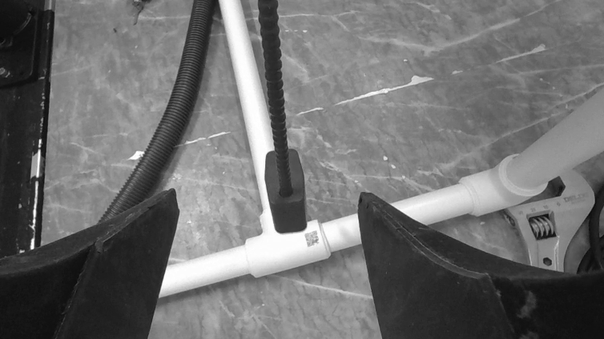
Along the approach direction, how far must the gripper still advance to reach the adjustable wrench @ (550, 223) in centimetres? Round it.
6 cm
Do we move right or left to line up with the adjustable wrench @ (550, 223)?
right
